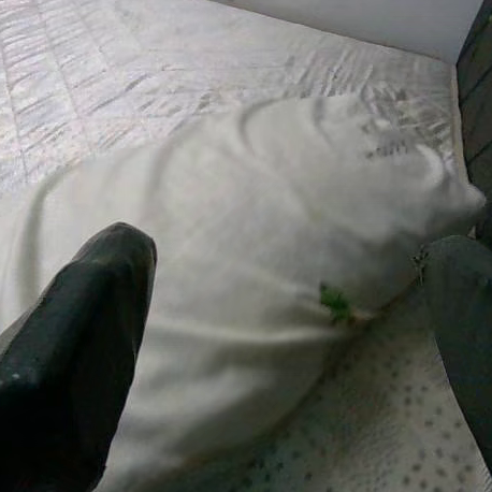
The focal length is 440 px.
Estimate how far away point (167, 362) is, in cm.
28.2
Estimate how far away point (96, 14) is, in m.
1.099
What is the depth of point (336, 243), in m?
0.392
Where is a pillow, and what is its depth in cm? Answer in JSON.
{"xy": [287, 212], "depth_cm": 38.9}
